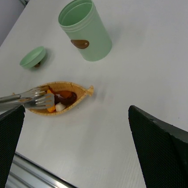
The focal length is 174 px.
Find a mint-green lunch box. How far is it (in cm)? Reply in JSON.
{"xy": [86, 31], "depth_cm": 44.2}
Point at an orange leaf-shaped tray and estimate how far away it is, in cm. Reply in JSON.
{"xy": [81, 90], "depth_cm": 45.9}
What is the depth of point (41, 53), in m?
0.627
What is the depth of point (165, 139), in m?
0.086
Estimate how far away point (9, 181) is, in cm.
47.2
